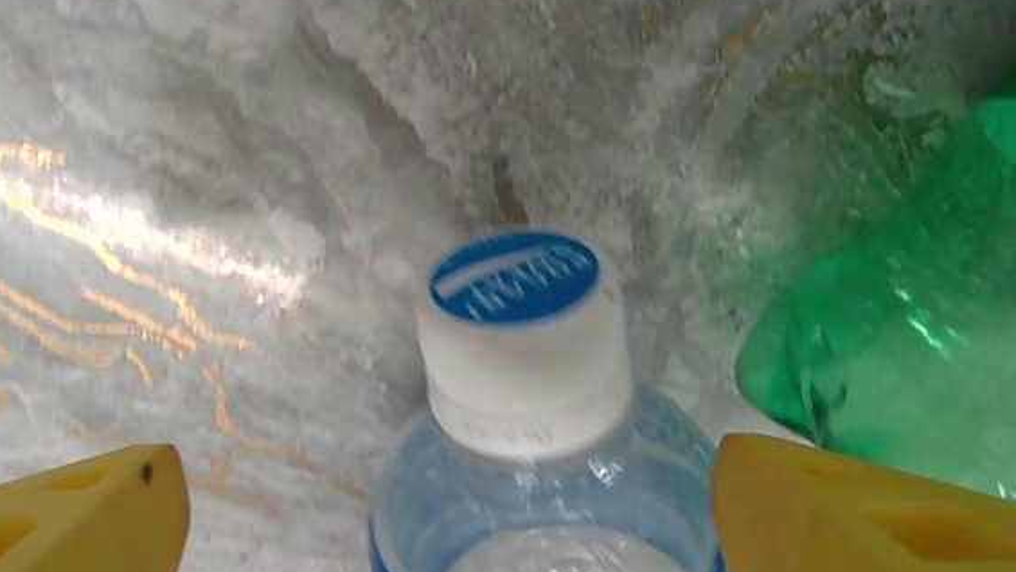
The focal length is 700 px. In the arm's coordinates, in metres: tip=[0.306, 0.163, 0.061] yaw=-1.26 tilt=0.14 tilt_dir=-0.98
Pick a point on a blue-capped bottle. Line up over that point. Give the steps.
Blue-capped bottle: at (542, 511)
Spot straight below the gripper: (413, 294)
Gap right in the picture ≈ 0.014 m
Gap up in the picture ≈ -0.013 m
Picture right, in the arm's axes = (cos(yaw), sin(yaw)) = (cos(-1.26), sin(-1.26)) = (0.306, -0.952)
Picture up, in the arm's axes = (-sin(yaw), cos(yaw)) = (0.952, 0.306)
Move = gap right * picture right + gap up * picture up = 0.014 * (0.306, -0.952) + (-0.013) * (0.952, 0.306) = (-0.008, -0.017) m
Target = tip + move = (0.306, 0.163) + (-0.008, -0.017) = (0.298, 0.146) m
Distance to move = sqrt((-0.008)^2 + (-0.017)^2) = 0.019 m
Lined up before the move (within 0.02 m)? 0.019 < 0.02, so yes
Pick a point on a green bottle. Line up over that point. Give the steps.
Green bottle: at (882, 358)
Spot straight below the gripper: (413, 294)
Gap right in the picture ≈ 0.076 m
Gap up in the picture ≈ -0.002 m
Picture right, in the arm's axes = (cos(yaw), sin(yaw)) = (cos(-1.26), sin(-1.26)) = (0.306, -0.952)
Picture up, in the arm's axes = (-sin(yaw), cos(yaw)) = (0.952, 0.306)
Move = gap right * picture right + gap up * picture up = 0.076 * (0.306, -0.952) + (-0.002) * (0.952, 0.306) = (0.021, -0.073) m
Target = tip + move = (0.306, 0.163) + (0.021, -0.073) = (0.327, 0.090) m
Distance to move = sqrt(0.021^2 + (-0.073)^2) = 0.076 m
Lined up before the move (within 0.02 m)? 0.076 >= 0.02, so no
